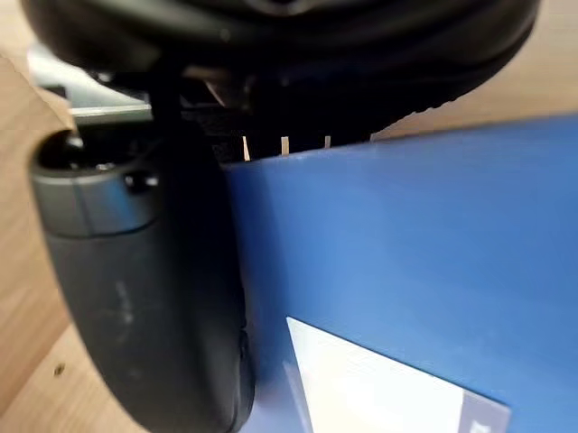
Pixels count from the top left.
> Tell me the distance from the camera to the blue folder seen at (407, 253). Answer in inches. Leave out the unit.
2.3
> Would you say pixel (126, 386) lies more than 4in from where the camera is? True or false?
false
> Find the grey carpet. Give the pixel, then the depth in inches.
can't see any grey carpet
